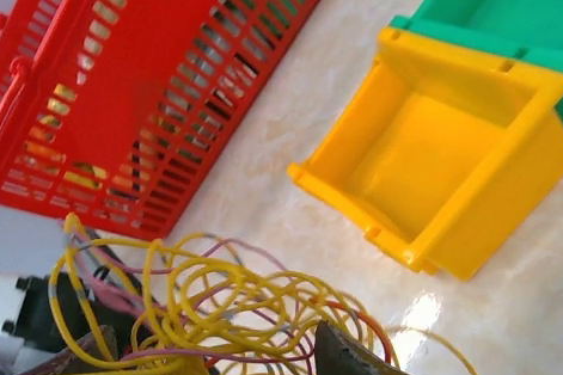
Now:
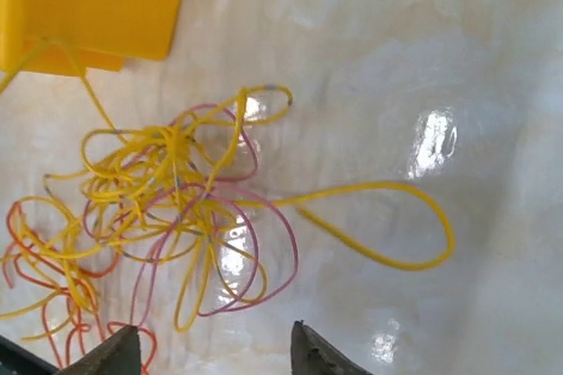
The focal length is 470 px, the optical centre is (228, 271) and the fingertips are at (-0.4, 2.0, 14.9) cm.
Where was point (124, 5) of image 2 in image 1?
[465, 251]
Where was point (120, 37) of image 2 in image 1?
[453, 265]
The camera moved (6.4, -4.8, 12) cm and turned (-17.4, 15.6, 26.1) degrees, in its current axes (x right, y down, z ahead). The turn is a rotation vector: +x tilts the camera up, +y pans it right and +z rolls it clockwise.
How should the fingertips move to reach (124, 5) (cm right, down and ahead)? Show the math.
In image 1: (465, 251)
Lens distortion: small
With the camera's turn undone = (465, 251) rotated by (17.4, -15.6, -26.1) degrees = (273, 37)
Parallax in x = 273 - 124 = 149 px
Pixels from centre = 273 - 228 = 45 px
Depth = (focal length * move right - pixels from centre * move ahead) / parallax = (470 * 6.4 - 45 * 12) / 149 = (3008 - 540) / 149 = 2468 / 149 = 16.6 cm
Right of the camera = (x - centre x) * depth / focal length = (124 - 228) * 16.6 / 470 = -3.7 cm
Down from the camera = (y - centre y) * depth / focal length = (5 - 271) * 16.6 / 470 = -9.4 cm
From the fingertips = (right, down, depth) - fingertips = (-3.7, -9.4, 16.6) - (-0.4, 2.0, 14.9) = (-3.3, -11.4, 1.7) cm
Would closing now pinch that exact spot? no
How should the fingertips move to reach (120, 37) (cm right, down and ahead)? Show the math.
In image 1: (453, 265)
Lens distortion: small
With the camera's turn undone = (453, 265) rotated by (17.4, -15.6, -26.1) degrees = (268, 56)
Parallax in x = 268 - 120 = 148 px
Pixels from centre = 268 - 228 = 40 px
Depth = (focal length * move right - pixels from centre * move ahead) / parallax = (470 * 6.4 - 40 * 12) / 148 = (3008 - 480) / 148 = 2528 / 148 = 17.1 cm
Right of the camera = (x - centre x) * depth / focal length = (120 - 228) * 17.1 / 470 = -3.9 cm
Down from the camera = (y - centre y) * depth / focal length = (37 - 271) * 17.1 / 470 = -8.5 cm
From the fingertips = (right, down, depth) - fingertips = (-3.9, -8.5, 17.1) - (-0.4, 2.0, 14.9) = (-3.5, -10.5, 2.2) cm
Would closing now pinch that exact spot? no
